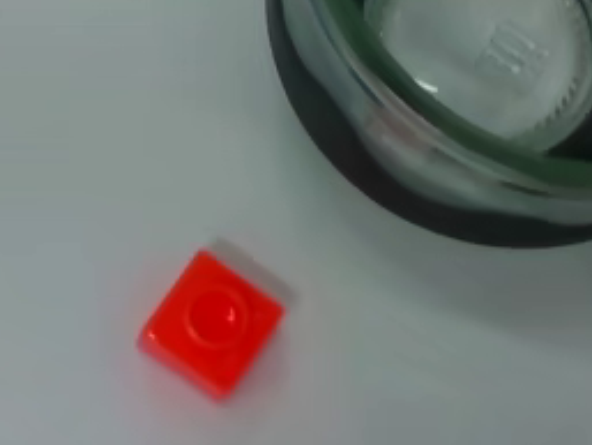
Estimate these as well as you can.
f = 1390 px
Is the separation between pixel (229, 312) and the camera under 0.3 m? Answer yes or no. Yes.
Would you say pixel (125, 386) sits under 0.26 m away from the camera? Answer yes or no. Yes.
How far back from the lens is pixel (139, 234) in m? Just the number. 0.209
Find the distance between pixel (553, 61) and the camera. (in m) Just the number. 0.227
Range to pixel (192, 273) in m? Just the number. 0.199
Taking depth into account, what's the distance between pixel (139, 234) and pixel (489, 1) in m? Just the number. 0.069
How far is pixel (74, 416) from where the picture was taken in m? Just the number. 0.200
